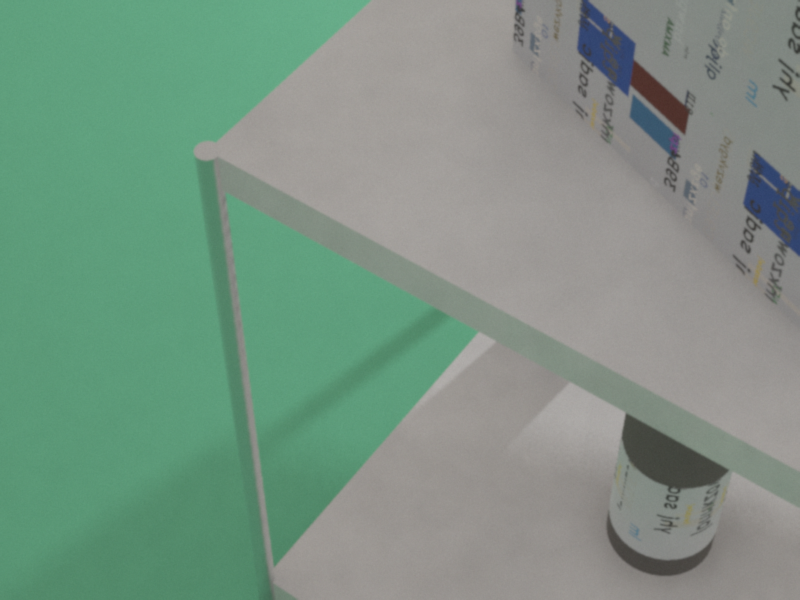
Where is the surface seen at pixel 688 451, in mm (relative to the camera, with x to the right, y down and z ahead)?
(121, 63, 692)

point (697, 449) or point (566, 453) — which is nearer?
point (697, 449)

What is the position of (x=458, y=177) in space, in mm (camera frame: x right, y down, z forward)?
(19, -40, 537)

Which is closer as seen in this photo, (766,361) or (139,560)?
(766,361)

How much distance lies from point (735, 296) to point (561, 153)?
0.078 metres

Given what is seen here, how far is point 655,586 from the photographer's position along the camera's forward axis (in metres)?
0.761

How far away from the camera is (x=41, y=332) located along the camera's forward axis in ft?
2.877

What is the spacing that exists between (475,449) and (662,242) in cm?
30.7

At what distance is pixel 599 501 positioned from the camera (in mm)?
790

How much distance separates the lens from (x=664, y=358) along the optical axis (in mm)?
491

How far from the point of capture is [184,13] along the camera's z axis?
3.399 ft

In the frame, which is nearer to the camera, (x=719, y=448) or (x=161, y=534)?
(x=719, y=448)

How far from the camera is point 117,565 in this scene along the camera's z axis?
788 millimetres

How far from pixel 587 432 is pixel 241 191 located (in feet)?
1.048

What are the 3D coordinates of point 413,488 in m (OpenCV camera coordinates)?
(0.006, 0.091, 0.795)

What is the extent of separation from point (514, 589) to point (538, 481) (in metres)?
0.060

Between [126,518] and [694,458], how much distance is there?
0.926ft

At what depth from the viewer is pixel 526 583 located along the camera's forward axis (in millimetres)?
762

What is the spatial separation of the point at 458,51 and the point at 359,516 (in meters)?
0.286

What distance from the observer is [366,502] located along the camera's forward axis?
2.593ft

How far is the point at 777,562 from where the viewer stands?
769 millimetres
